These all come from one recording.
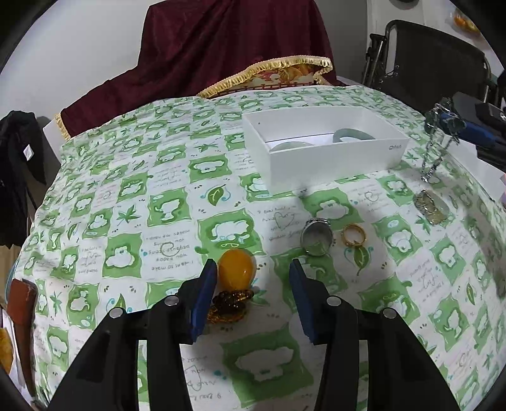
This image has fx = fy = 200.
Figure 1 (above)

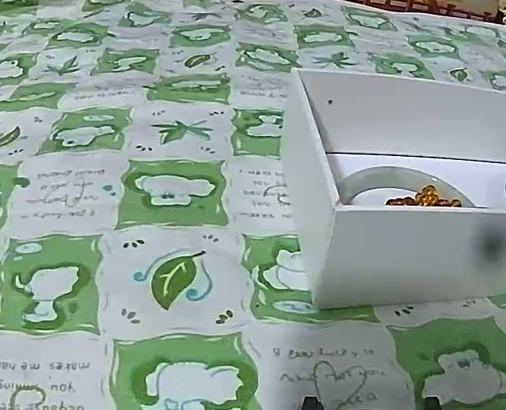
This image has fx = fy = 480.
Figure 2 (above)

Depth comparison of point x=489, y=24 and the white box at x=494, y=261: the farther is point x=489, y=24.
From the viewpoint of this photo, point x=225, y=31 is 35.0 cm away.
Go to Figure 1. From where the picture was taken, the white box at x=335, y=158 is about 16.2 cm away.
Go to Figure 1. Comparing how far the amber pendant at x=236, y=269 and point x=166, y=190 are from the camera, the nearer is the amber pendant at x=236, y=269.
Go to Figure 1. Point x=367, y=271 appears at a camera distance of 12.1 cm.
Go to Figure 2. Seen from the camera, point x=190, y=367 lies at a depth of 13.8 cm.
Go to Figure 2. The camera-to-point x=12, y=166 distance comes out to 21.0 cm.
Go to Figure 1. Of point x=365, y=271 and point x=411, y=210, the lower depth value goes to point x=365, y=271.
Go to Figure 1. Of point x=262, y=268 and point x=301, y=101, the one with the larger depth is point x=301, y=101.
